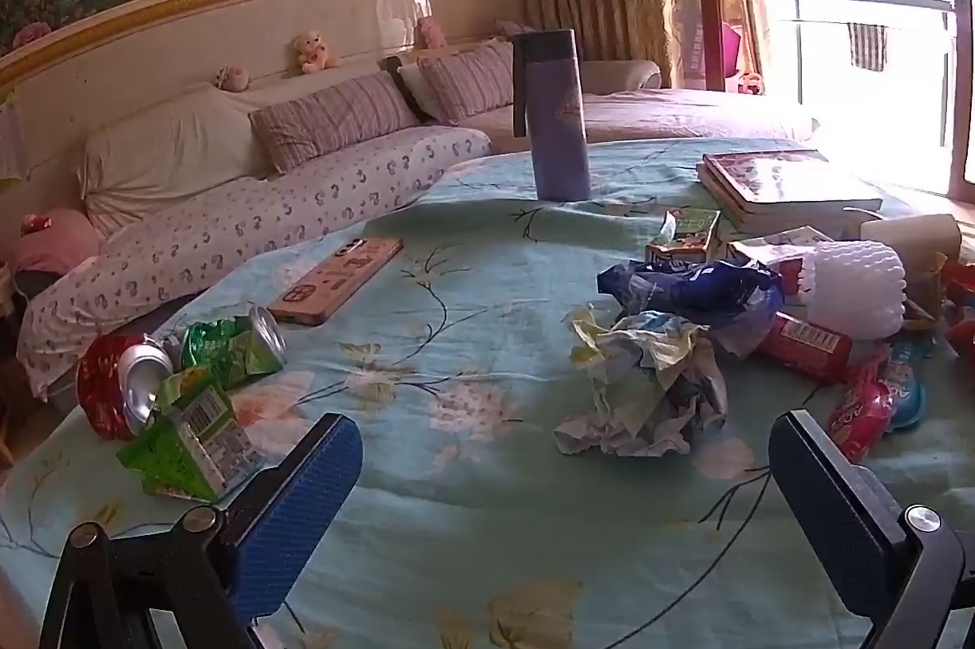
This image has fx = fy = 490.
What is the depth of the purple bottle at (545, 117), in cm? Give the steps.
Real size ≈ 7.3 cm
Endpoints: (513, 121), (582, 114)
Size in the image = sqrt((582 - 513)^2 + (121 - 114)^2) = 69 px
Depth = focal length * real size / size in the image = 490 * 7.3 / 69 = 51.8 cm
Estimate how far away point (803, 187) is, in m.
0.45
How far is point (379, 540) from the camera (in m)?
0.19
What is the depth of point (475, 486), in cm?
21.5
